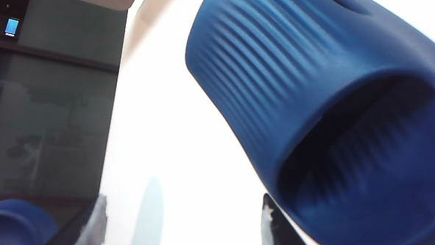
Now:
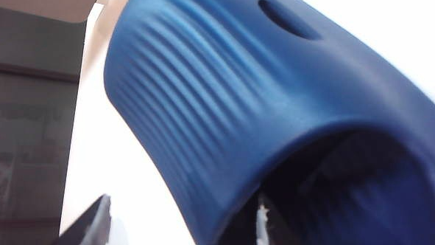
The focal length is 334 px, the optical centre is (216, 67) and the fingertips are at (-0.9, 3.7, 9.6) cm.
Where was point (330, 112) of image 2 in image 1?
[380, 62]
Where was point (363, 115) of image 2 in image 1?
[405, 65]
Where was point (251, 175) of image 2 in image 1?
[315, 109]
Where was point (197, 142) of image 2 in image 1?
[270, 90]
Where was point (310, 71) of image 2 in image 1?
[362, 37]
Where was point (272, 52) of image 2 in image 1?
[334, 21]
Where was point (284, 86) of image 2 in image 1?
[344, 45]
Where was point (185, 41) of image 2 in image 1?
[263, 14]
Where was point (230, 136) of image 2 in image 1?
[300, 83]
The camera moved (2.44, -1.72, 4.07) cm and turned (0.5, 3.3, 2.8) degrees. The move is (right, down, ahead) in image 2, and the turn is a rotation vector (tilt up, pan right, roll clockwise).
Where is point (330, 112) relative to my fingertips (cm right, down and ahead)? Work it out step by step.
Match in image 1: (380, 62)
Lens distortion: small
Corrected for the turn = (380, 62) rotated by (-0.5, -3.3, -2.8) degrees = (356, 58)
Parallax in y = 58 - 112 = -54 px
Pixels from centre = 58 - 67 = -9 px
Depth = (focal length * move down - pixels from centre * move ahead) / parallax = (334 * (-1.72) - (-9) * 4.07) / (-54) = (-574.48 - (-36.63)) / (-54) = -537.85 / (-54) = 10.0 cm
Right of the camera = (x - centre x) * depth / focal length = (330 - 216) * 10.0 / 334 = 3.4 cm
Down from the camera = (y - centre y) * depth / focal length = (112 - 67) * 10.0 / 334 = 1.3 cm
From the fingertips = (right, down, depth) - fingertips = (3.4, 1.3, 10.0) - (-0.9, 3.7, 9.6) = (4.3, -2.4, 0.4) cm
Would the fingertips close on that exact spot? no
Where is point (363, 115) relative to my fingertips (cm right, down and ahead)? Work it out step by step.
Match in image 1: (405, 65)
Lens distortion: small
Corrected for the turn = (405, 65) rotated by (-0.5, -3.3, -2.8) degrees = (380, 59)
Parallax in y = 59 - 115 = -56 px
Pixels from centre = 59 - 67 = -8 px
Depth = (focal length * move down - pixels from centre * move ahead) / parallax = (334 * (-1.72) - (-8) * 4.07) / (-56) = (-574.48 - (-32.56)) / (-56) = -541.92 / (-56) = 9.7 cm
Right of the camera = (x - centre x) * depth / focal length = (363 - 216) * 9.7 / 334 = 4.3 cm
Down from the camera = (y - centre y) * depth / focal length = (115 - 67) * 9.7 / 334 = 1.4 cm
From the fingertips = (right, down, depth) - fingertips = (4.3, 1.4, 9.7) - (-0.9, 3.7, 9.6) = (5.2, -2.3, 0.1) cm
Would the fingertips close on that exact spot? no
